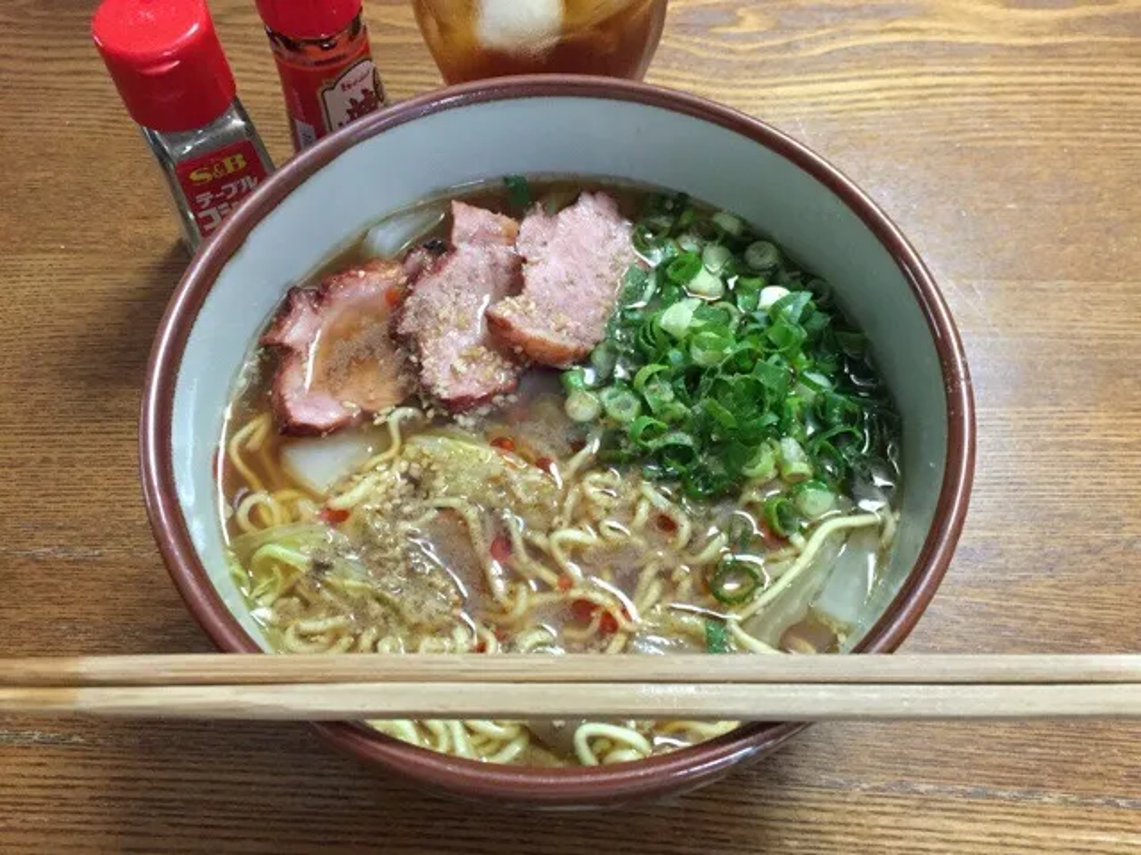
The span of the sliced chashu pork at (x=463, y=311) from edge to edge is 27 mm.
